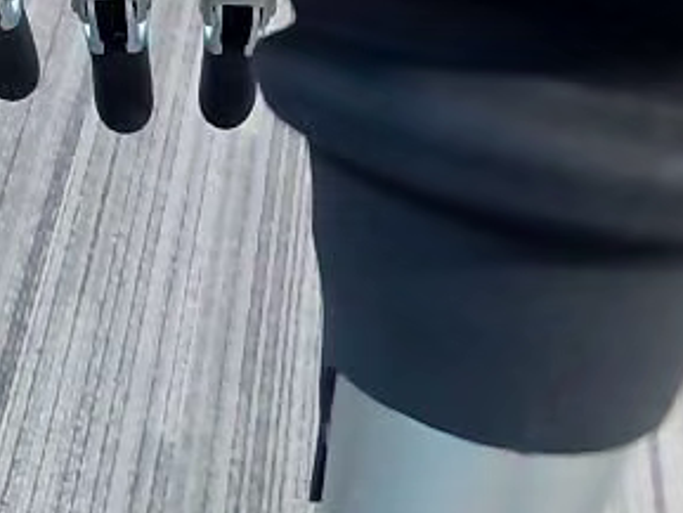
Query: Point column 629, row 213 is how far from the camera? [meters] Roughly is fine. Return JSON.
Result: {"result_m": 0.05}
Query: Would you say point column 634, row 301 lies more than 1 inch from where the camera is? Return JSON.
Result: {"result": true}
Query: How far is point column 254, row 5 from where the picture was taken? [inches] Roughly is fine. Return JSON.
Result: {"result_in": 6}
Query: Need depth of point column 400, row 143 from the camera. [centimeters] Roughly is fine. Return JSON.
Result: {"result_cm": 5}
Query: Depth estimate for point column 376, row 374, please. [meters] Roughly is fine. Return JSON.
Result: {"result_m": 0.06}
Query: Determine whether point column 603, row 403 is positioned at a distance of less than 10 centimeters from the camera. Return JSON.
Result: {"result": true}
